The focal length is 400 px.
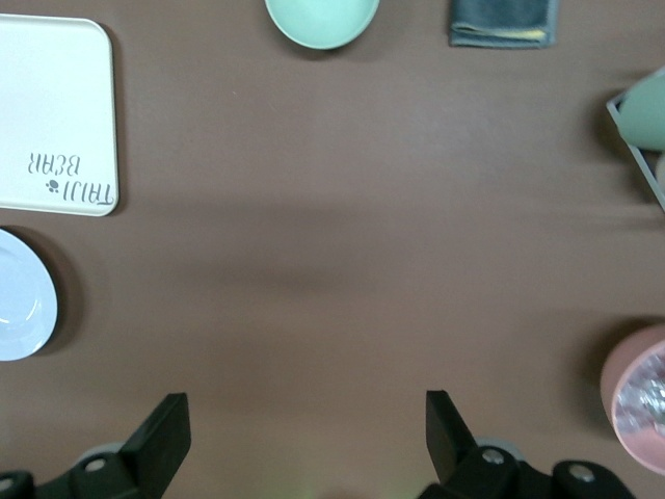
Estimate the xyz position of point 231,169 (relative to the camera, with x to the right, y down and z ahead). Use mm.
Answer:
(-146, -114, 564)

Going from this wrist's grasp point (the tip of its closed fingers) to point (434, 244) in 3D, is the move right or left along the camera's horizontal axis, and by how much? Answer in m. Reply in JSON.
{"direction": "right", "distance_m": 0.149}

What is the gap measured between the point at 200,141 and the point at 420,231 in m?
0.33

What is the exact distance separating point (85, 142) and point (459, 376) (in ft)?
2.11

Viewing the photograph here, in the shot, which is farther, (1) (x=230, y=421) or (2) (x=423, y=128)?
(1) (x=230, y=421)

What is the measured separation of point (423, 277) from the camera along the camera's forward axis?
22.37 inches

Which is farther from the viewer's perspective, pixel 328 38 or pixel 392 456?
pixel 392 456

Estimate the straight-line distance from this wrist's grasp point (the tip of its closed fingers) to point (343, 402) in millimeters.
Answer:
491

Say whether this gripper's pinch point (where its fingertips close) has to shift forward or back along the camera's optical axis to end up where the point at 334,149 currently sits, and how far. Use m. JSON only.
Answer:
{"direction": "forward", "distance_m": 0.380}

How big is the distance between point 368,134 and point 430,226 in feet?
0.49

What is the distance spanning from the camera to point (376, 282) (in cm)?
57.7

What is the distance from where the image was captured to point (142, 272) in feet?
2.01

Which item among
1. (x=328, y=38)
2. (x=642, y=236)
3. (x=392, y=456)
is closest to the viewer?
(x=328, y=38)

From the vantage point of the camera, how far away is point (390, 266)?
0.57m

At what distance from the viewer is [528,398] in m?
0.59

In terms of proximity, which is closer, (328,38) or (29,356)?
(328,38)

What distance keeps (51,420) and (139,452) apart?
756 millimetres

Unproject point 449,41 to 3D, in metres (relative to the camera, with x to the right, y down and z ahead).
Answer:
(0.143, -0.263, 0.500)

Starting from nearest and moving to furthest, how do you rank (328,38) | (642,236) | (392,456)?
1. (328,38)
2. (642,236)
3. (392,456)

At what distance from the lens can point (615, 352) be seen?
524 mm

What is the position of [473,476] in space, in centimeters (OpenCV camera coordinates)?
(3.3, 5.4, 9.6)

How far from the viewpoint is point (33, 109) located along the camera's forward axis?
0.57m

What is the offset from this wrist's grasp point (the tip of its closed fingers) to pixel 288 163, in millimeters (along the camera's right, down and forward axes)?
(-53, -180, 390)

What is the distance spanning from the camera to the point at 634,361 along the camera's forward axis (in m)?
0.48

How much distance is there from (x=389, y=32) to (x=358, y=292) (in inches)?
13.65

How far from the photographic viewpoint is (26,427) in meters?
0.69

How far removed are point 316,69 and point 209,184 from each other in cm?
21.6
